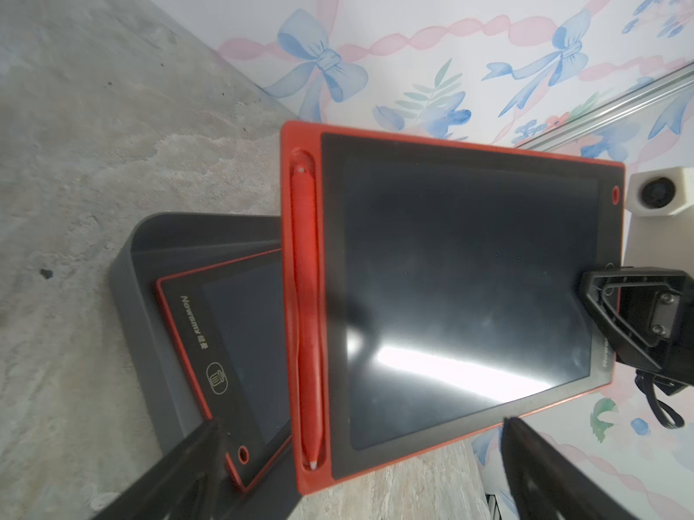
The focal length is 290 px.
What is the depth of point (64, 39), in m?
0.187
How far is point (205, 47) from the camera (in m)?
0.303
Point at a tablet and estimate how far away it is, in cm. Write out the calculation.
Position in the image: (444, 241)
Edge pixels: (452, 142), (452, 441)
Span in the image = 441 - 142 = 299 px
Real span ~ 13.9 cm
Distance from the camera = focal length * real span / span in the image = 290 * 13.9 / 299 = 13.5 cm
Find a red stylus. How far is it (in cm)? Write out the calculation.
Position in the image: (302, 181)
Edge pixels: (302, 160), (313, 469)
Span in the image = sqrt((313 - 302)**2 + (469 - 160)**2) = 309 px
Real span ~ 11.6 cm
Distance from the camera = focal length * real span / span in the image = 290 * 11.6 / 309 = 10.9 cm
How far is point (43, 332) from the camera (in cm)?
14.1
